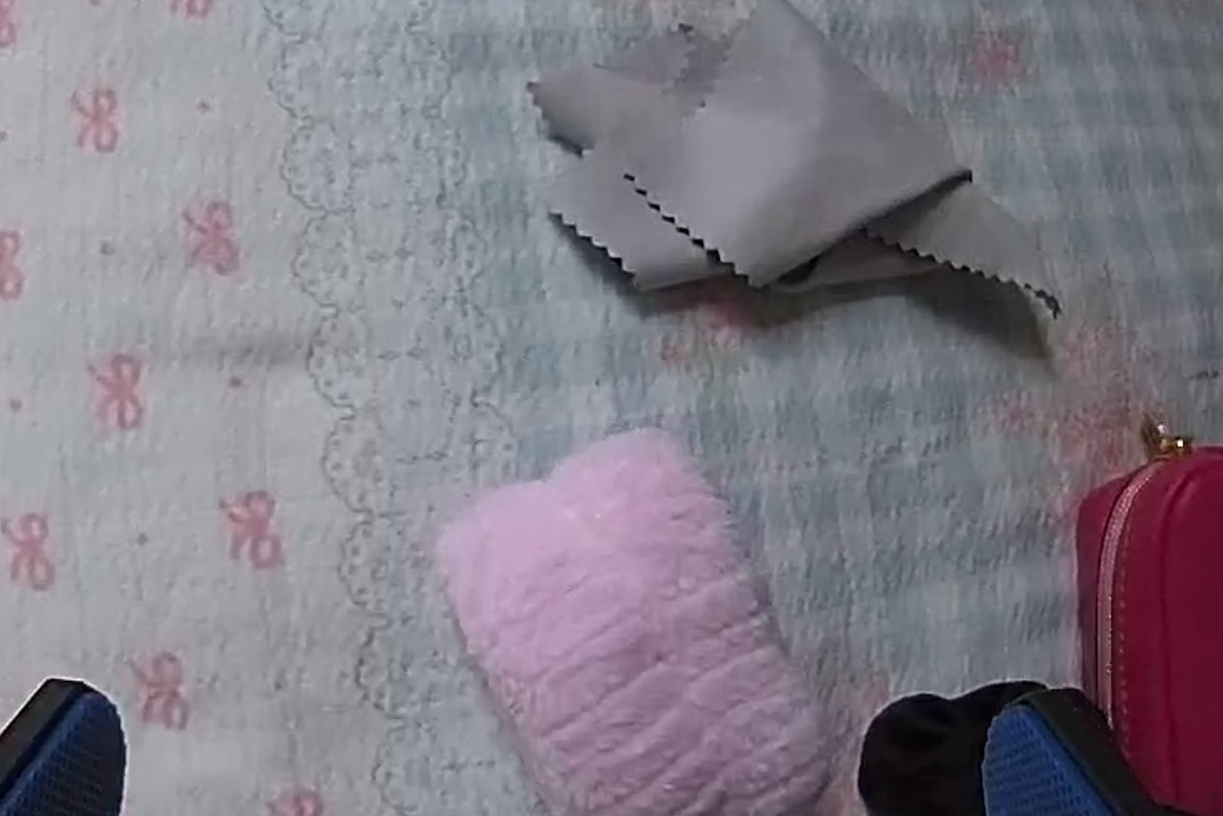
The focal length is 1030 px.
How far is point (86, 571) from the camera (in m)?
0.190
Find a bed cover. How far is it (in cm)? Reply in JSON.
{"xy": [59, 132], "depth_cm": 20.3}
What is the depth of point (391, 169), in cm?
21.3
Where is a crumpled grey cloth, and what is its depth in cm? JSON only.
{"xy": [761, 166], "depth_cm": 20.9}
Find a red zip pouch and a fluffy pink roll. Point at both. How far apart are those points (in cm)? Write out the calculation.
Red zip pouch: at (1220, 651), depth ≈ 18.8 cm
Fluffy pink roll: at (627, 659), depth ≈ 15.9 cm
Offset in the image plane ≈ 13.5 cm
Depth offset = 18.8 − 15.9 = 2.9 cm
Distance = √(offset in the image plane² + depth offset²) = √(13.5² + 2.9²) = 13.8 cm
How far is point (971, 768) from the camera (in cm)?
18.7
